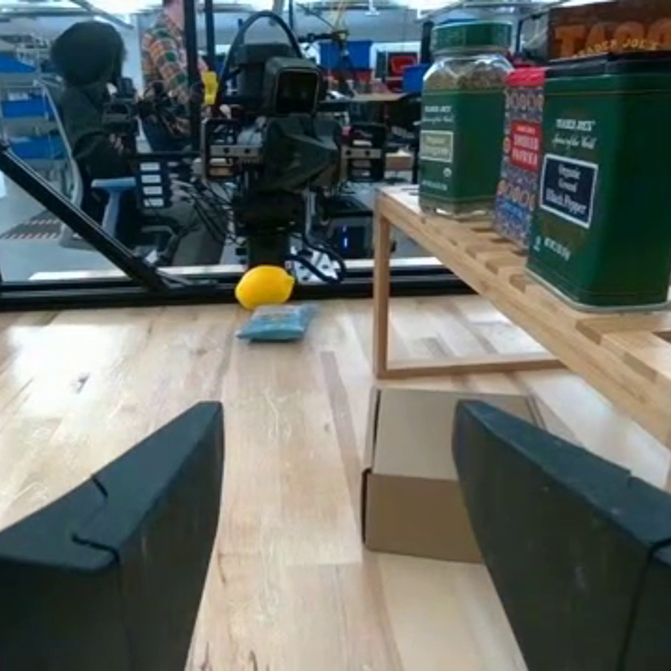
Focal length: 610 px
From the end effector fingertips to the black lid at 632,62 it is 0.156 m.
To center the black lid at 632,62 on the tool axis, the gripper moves 0.094 m right and 0.070 m up.
